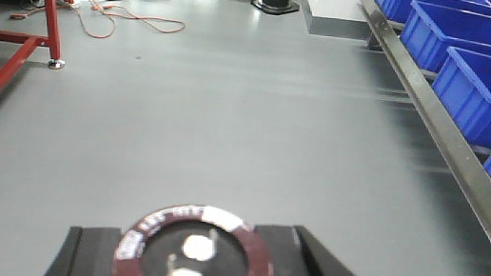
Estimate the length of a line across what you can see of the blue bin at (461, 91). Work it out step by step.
Physical size ≈ 28.0 cm
Edges: (461, 49), (461, 130)
Size in pixels = 130 − 49 = 81 px
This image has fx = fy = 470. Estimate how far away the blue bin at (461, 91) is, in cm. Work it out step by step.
Depth = focal length × physical size ÷ size in pixels = 470 × 28.0 ÷ 81 = 162.5 cm
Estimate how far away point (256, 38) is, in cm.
284.8
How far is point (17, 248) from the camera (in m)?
1.413
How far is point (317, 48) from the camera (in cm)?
278.7
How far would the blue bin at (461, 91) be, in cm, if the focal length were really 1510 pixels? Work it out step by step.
Depth = focal length × physical size ÷ size in pixels = 1510 × 28.0 ÷ 81 = 522.0 cm
